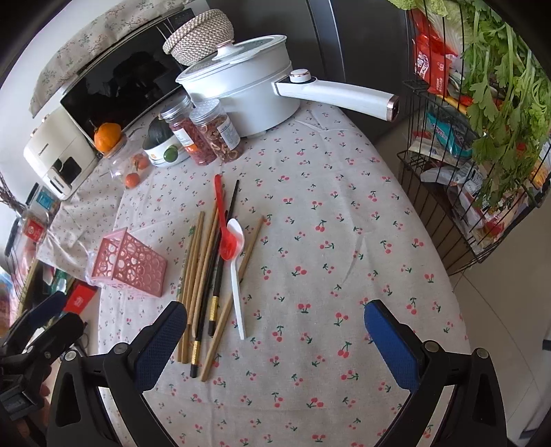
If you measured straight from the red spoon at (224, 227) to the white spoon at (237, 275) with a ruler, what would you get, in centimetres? 7.8
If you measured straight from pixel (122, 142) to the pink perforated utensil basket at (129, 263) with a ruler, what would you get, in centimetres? 35.5
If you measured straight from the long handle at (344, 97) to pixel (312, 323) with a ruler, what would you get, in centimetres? 29.9
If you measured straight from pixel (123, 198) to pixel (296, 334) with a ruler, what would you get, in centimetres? 54.1
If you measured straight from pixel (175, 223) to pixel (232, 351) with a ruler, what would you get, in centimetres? 24.3
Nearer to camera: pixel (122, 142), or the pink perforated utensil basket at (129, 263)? pink perforated utensil basket at (129, 263)
